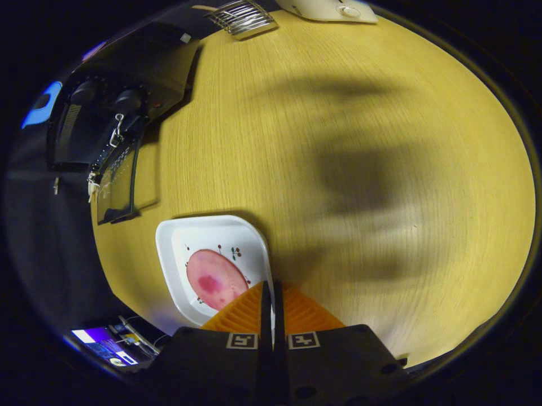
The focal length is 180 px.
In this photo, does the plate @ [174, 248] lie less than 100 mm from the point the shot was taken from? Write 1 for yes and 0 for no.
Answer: 0
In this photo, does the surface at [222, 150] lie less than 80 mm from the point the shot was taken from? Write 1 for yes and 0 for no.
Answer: 0
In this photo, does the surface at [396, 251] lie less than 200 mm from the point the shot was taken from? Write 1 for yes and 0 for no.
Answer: 1
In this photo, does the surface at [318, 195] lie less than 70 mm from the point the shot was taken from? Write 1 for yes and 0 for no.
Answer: 0
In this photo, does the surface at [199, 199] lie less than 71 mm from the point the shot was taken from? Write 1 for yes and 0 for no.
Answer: 0
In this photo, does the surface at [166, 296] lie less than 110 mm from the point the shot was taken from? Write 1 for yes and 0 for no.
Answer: 0
